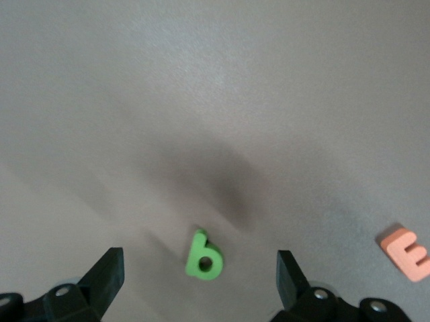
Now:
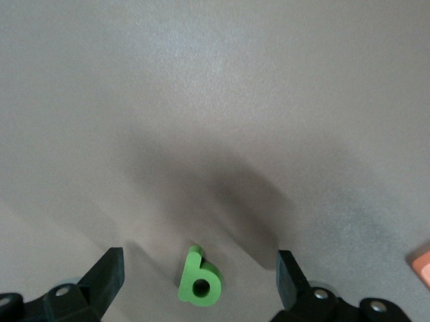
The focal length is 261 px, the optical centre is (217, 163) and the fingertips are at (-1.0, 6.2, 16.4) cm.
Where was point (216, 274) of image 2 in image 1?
[219, 252]
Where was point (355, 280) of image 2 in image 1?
[334, 257]
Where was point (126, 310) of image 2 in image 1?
[138, 287]
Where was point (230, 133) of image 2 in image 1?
[230, 135]
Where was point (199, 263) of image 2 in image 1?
[204, 243]
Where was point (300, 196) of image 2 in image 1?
[288, 186]
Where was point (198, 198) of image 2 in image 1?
[203, 189]
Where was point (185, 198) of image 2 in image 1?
[192, 189]
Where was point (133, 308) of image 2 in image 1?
[144, 285]
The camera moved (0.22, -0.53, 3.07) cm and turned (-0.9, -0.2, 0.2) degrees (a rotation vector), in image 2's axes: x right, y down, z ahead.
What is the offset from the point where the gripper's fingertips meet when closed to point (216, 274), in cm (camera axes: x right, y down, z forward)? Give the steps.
Match in image 1: (219, 252)
Lens distortion: small
Corrected for the turn = (219, 252) rotated by (0.9, 0.2, -0.2) degrees = (220, 247)
Shift in y = 247 - 274 = -27 px
Pixels from centre = 247 - 163 = 84 px
Depth = (focal length * move down - pixels from centre * move ahead) / shift = (261 * (-0.53) - 84 * 3.07) / (-27) = (-138.33 - 257.88) / (-27) = -396.21 / (-27) = 14.7 cm
Right of the camera = (x - centre x) * depth / focal length = (216 - 217) * 14.7 / 261 = -0.1 cm
Down from the camera = (y - centre y) * depth / focal length = (274 - 163) * 14.7 / 261 = 6.3 cm
From the fingertips = (right, down, depth) - fingertips = (-0.1, 6.3, 14.7) - (-1.0, 6.2, 16.4) = (0.9, 0.1, -1.7) cm
Would the fingertips close on that exact spot? yes
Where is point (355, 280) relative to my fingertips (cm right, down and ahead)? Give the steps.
Match in image 1: (334, 257)
Lens distortion: small
Corrected for the turn = (334, 257) rotated by (0.9, 0.2, -0.2) degrees = (335, 252)
Shift in y = 252 - 280 = -28 px
Pixels from centre = 252 - 163 = 89 px
Depth = (focal length * move down - pixels from centre * move ahead) / shift = (261 * (-0.53) - 89 * 3.07) / (-28) = (-138.33 - 273.23) / (-28) = -411.56 / (-28) = 14.7 cm
Right of the camera = (x - centre x) * depth / focal length = (355 - 217) * 14.7 / 261 = 7.8 cm
Down from the camera = (y - centre y) * depth / focal length = (280 - 163) * 14.7 / 261 = 6.6 cm
From the fingertips = (right, down, depth) - fingertips = (7.8, 6.6, 14.7) - (-1.0, 6.2, 16.4) = (8.8, 0.4, -1.7) cm
Would the fingertips close on that exact spot? no
